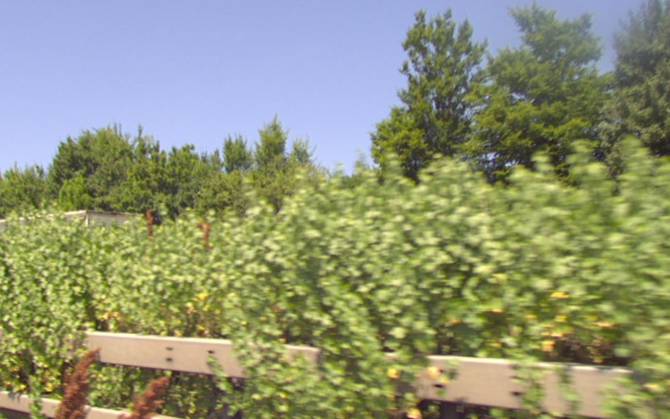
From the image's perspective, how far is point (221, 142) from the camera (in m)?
40.4

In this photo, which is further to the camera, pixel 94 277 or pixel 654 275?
pixel 94 277

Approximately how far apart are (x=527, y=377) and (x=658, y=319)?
486 millimetres

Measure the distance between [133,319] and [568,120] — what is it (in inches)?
979

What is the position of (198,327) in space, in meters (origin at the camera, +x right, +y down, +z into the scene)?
(-0.93, 0.77, 4.78)

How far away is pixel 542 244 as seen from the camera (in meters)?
2.81

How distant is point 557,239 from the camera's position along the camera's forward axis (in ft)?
9.31

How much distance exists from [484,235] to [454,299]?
281 millimetres

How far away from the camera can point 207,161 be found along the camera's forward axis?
41.6 m

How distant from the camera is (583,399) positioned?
8.35 ft

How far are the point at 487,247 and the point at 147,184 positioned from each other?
38912 mm

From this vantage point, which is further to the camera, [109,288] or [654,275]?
[109,288]

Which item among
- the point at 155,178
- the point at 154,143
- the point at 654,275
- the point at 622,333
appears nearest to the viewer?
the point at 654,275

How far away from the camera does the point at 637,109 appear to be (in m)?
25.2

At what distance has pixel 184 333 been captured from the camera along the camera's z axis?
3982 millimetres

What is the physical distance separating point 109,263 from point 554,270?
2912mm

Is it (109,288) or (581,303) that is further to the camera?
(109,288)

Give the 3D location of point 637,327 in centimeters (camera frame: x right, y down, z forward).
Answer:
(100, 39, 249)

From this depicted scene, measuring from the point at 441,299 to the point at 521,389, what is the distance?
0.45 meters

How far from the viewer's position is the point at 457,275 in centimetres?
297

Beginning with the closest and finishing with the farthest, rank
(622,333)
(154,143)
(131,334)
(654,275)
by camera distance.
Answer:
1. (654,275)
2. (622,333)
3. (131,334)
4. (154,143)

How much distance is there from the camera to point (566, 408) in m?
2.56

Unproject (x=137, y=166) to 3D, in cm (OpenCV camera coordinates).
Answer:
(-1292, -269, 4614)
